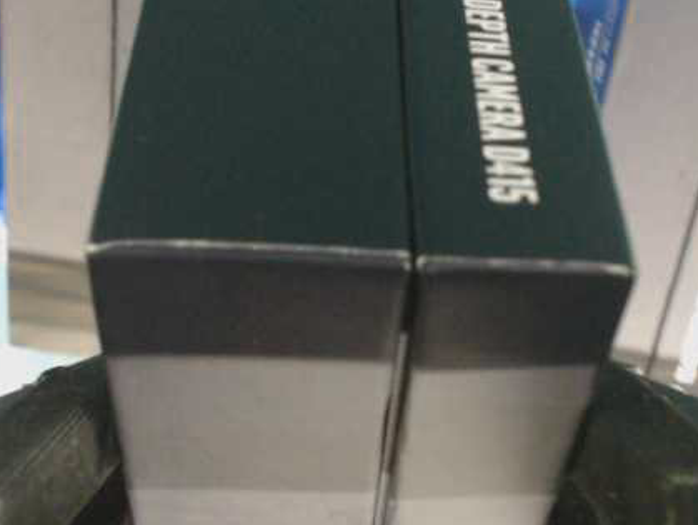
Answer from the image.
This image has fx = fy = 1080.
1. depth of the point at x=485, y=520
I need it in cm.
12.5 centimeters.
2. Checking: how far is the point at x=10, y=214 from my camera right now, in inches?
12.1 inches.
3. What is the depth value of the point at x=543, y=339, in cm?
10.0 centimeters.
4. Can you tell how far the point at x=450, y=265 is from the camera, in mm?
94 millimeters.
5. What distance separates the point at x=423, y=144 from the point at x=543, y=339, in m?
0.022 meters.
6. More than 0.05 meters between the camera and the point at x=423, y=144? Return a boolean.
True
